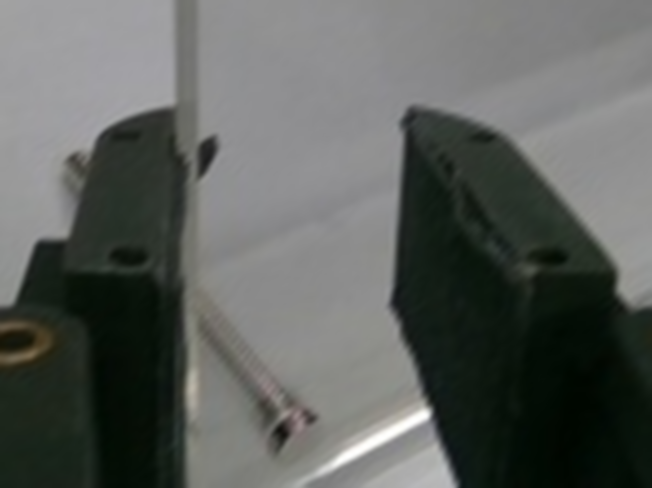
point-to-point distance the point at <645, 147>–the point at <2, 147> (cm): 14
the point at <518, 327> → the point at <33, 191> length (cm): 11
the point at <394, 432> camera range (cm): 16
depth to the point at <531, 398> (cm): 8
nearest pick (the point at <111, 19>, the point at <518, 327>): point at <518, 327>
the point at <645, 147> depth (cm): 22
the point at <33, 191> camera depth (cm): 16
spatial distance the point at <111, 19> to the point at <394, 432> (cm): 10
